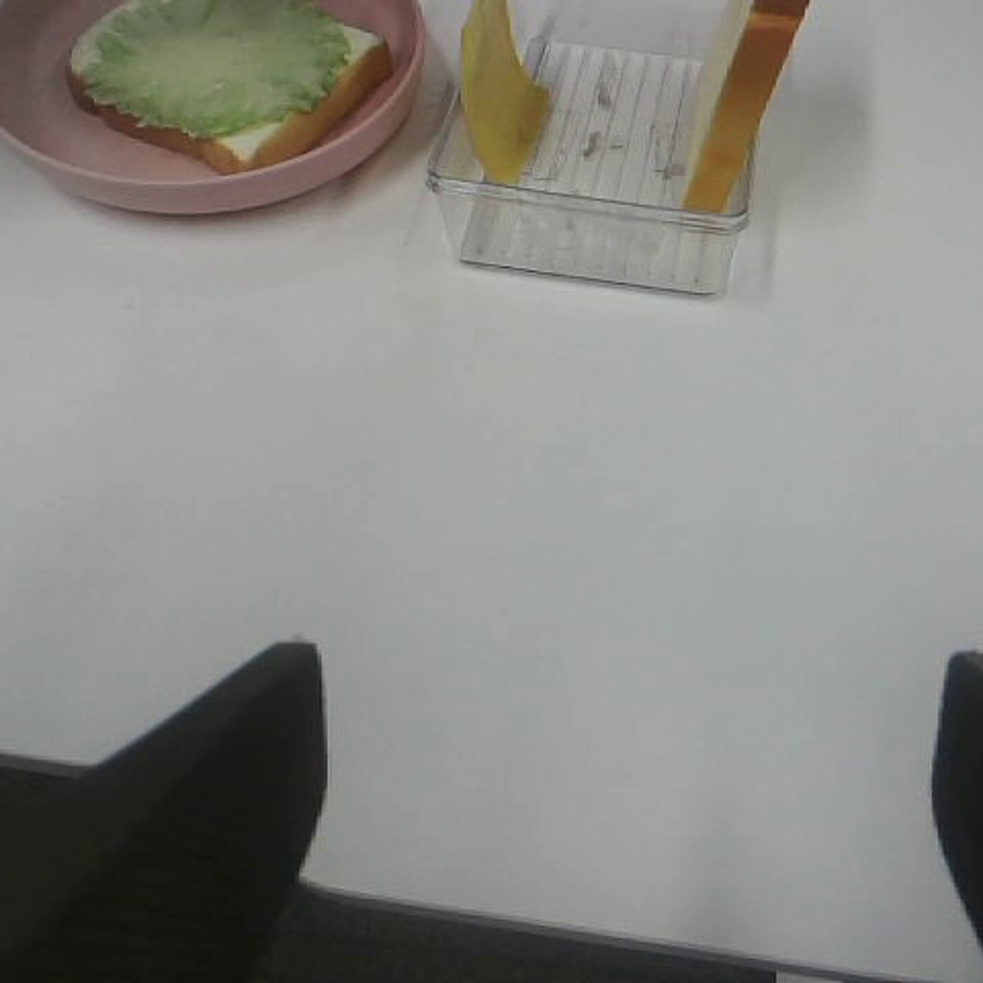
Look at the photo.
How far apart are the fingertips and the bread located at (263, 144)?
approx 408 mm

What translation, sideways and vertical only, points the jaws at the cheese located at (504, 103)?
54 mm to the left and 55 mm up in the end effector's frame.

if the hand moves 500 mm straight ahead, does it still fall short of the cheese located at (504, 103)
No

